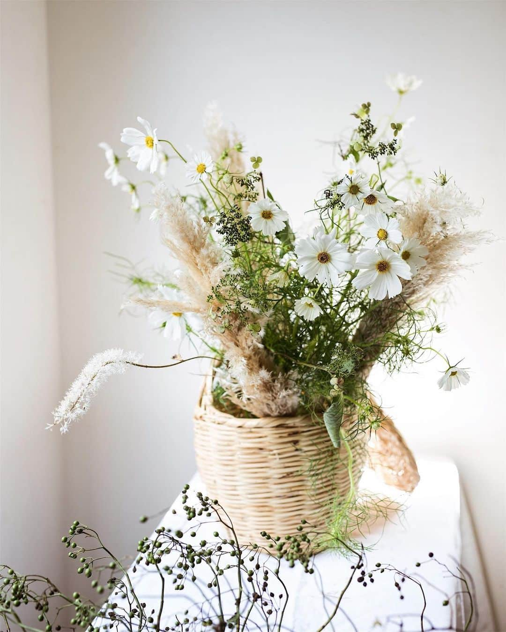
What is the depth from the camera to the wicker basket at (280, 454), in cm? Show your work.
Opposite edges: (206, 376), (324, 528)
Actual span across the view ≈ 27.3 cm
Span in the image = sqrt((324 - 206)^2 + (528 - 376)^2) = 192 px
Focal length ≈ 530 px
Distance from the camera = focal length * actual span / span in the image = 530 * 27.3 / 192 = 75.4 cm
